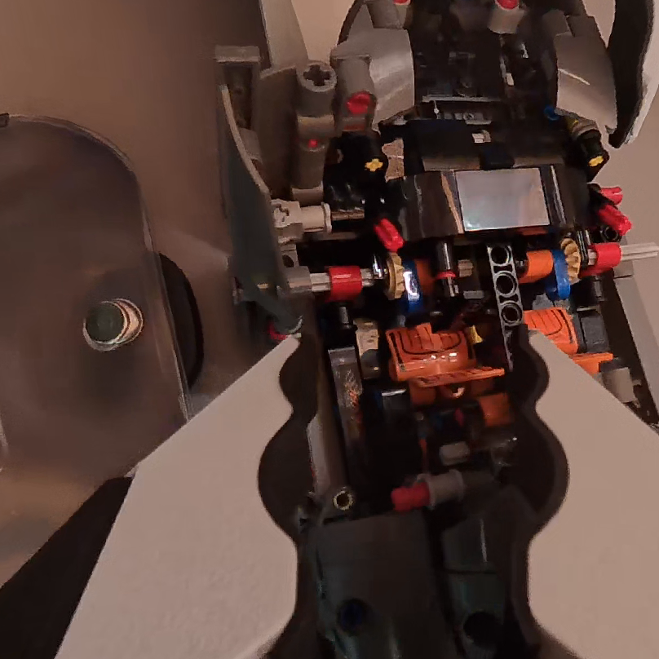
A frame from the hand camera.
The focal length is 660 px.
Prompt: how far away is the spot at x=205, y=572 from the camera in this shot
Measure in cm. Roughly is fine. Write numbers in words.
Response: eight centimetres

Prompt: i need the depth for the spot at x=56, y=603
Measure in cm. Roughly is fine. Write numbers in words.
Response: seven centimetres

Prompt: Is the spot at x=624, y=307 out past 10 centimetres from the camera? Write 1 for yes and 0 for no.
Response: 1

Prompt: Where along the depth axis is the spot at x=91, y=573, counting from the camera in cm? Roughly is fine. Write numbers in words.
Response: eight centimetres

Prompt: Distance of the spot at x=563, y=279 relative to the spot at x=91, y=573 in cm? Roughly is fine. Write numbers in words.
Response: thirteen centimetres

